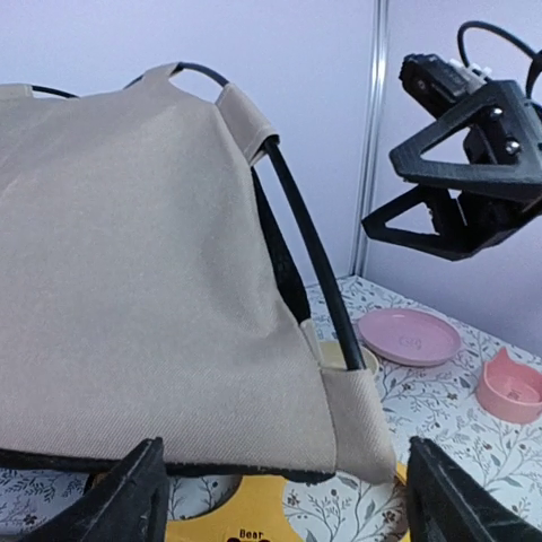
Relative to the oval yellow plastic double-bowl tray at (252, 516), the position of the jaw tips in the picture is higher.
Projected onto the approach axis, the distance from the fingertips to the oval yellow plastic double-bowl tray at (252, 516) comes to 4.1in.
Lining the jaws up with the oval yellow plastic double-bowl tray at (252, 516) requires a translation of 1.2in to the left and 9.4in down.
